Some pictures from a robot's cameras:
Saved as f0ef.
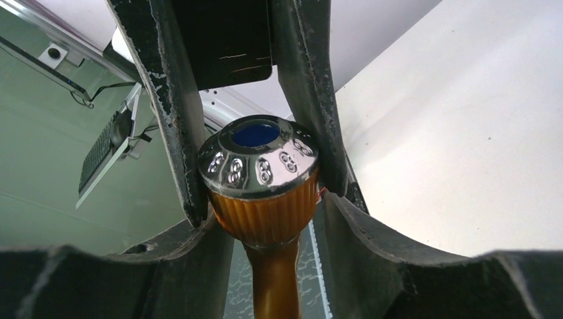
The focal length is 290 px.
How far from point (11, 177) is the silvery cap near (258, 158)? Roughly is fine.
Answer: 1686 millimeters.
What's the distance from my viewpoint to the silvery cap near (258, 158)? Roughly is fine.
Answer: 83 millimeters.
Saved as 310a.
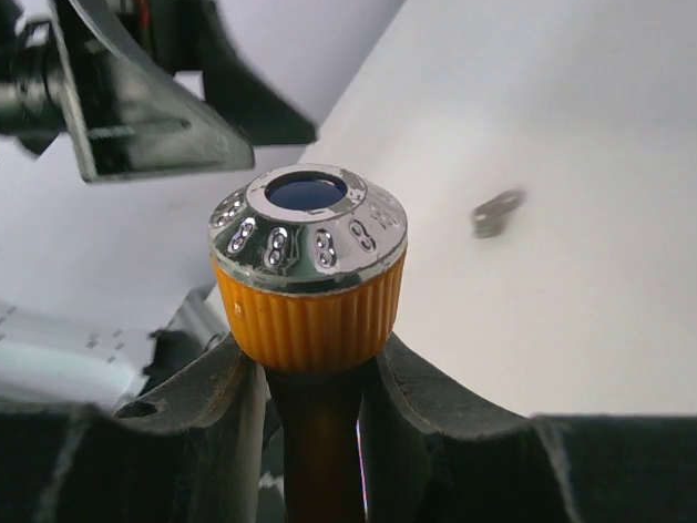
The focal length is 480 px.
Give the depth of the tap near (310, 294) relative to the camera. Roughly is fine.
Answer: 83 millimeters.
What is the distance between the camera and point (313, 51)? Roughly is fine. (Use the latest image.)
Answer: 859 millimeters.
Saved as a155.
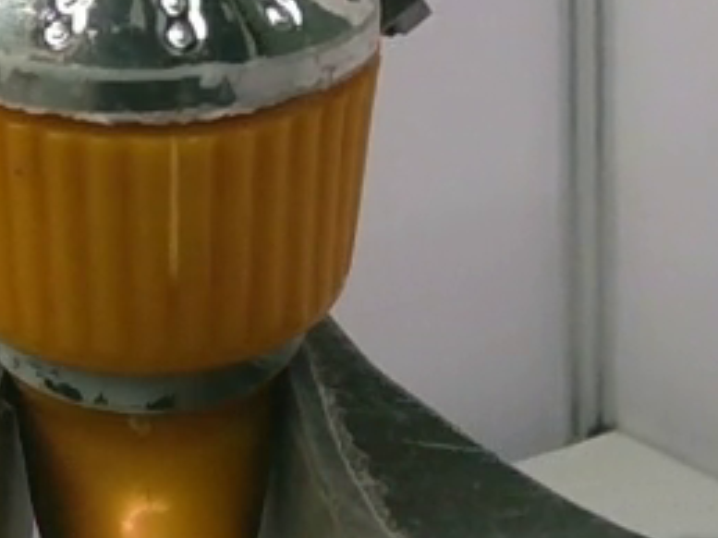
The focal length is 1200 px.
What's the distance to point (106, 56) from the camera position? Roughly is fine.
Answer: 85 millimeters.
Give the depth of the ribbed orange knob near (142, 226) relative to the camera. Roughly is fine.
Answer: 90 millimeters.
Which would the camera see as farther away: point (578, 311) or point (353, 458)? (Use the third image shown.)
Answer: Point (578, 311).
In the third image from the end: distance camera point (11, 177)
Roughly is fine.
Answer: 1261 millimeters.
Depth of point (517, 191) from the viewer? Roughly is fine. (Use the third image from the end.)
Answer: 357 millimeters.
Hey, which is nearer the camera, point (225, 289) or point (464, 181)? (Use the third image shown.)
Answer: Point (225, 289).
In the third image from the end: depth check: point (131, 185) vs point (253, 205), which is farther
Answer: Point (131, 185).
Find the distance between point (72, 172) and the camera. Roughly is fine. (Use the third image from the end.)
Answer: 1309 millimeters.
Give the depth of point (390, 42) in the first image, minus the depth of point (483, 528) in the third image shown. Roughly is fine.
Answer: 676 millimeters.
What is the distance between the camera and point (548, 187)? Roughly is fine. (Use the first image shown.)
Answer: 337 millimeters.
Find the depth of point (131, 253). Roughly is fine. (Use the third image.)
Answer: 91 millimeters.
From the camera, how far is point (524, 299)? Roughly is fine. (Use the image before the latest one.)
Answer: 439 millimeters.
